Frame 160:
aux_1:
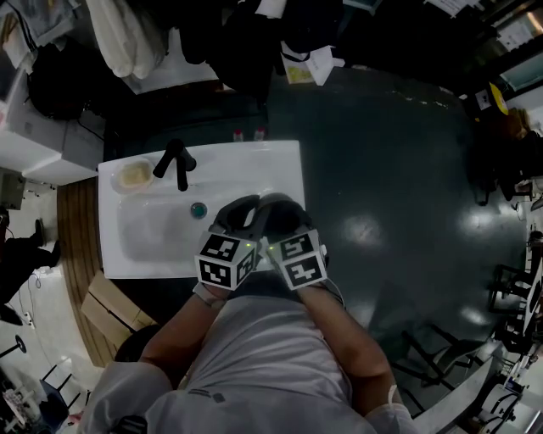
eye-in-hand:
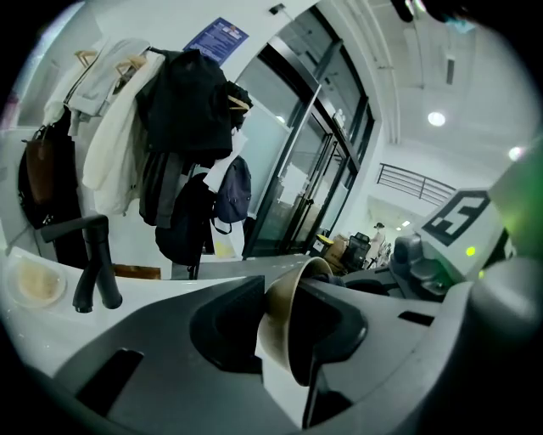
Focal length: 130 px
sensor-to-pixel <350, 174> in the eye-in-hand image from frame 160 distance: 3.2 metres
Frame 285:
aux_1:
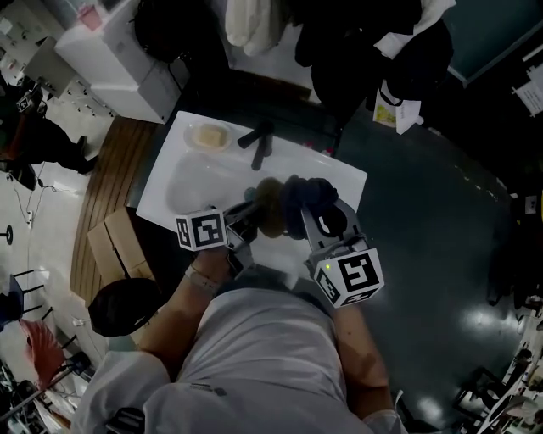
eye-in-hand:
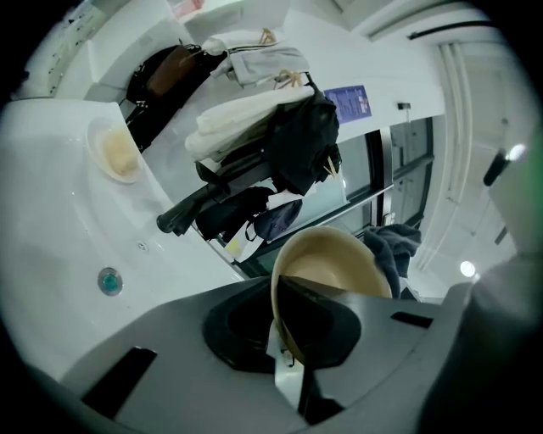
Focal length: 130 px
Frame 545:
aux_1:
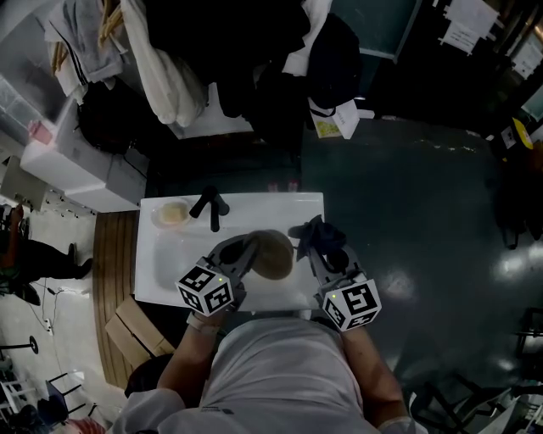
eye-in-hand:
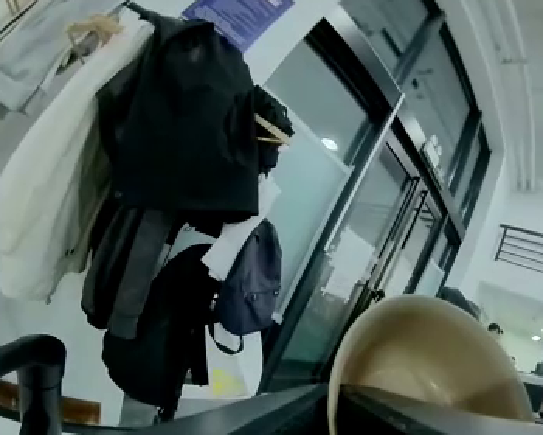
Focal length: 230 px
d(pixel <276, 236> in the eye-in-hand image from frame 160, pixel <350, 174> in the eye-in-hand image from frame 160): 2.8 metres
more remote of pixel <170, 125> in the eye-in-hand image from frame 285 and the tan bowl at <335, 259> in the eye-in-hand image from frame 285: pixel <170, 125> in the eye-in-hand image from frame 285
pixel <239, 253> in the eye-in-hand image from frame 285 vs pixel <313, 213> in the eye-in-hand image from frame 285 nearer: pixel <239, 253> in the eye-in-hand image from frame 285
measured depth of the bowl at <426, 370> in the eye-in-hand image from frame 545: 0.1 metres
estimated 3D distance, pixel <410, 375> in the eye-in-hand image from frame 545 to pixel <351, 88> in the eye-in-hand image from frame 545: 2.1 metres
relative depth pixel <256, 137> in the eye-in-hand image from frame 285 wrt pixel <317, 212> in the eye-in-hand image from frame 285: -0.9 metres
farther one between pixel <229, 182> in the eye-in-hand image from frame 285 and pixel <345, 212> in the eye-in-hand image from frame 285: pixel <345, 212> in the eye-in-hand image from frame 285
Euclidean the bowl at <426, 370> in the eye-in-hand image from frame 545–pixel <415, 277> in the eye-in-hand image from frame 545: 2.9 metres
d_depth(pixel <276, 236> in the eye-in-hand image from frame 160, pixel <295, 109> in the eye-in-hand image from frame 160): 0.6 metres
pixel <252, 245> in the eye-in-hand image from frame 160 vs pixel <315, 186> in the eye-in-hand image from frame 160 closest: pixel <252, 245> in the eye-in-hand image from frame 160
